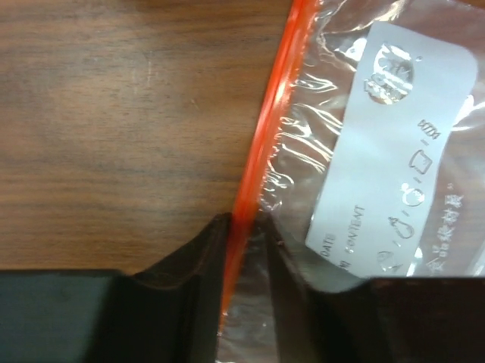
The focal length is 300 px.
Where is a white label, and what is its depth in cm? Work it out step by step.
Pixel: (414, 79)
Edges: (339, 137), (437, 170)
Size in pixels = √((437 - 339)² + (170 - 137)²) = 103 px
Physical size ≈ 5.0 cm
Distance = focal length × physical size / size in pixels = 300 × 5.0 / 103 = 14.6 cm
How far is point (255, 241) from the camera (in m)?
0.15
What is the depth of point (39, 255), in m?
0.16
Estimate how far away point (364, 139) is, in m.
0.14
